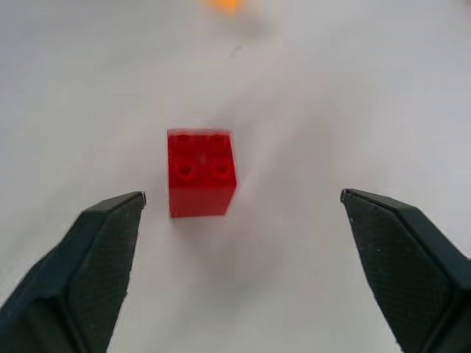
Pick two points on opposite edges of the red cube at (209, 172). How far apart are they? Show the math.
Physical size ≈ 3.2 cm
Edges: (167, 174), (234, 172)
Size in pixels = √((234 − 167)² + (174 − 172)²) = 67 px
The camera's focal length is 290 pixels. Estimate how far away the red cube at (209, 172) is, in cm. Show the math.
Distance = focal length × physical size / size in pixels = 290 × 3.2 / 67 = 13.9 cm
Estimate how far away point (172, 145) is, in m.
0.141
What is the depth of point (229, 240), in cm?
16.5
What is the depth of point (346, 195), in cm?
10.0
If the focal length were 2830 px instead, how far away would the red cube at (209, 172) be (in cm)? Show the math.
Distance = focal length × physical size / size in pixels = 2830 × 3.2 / 67 = 135.2 cm
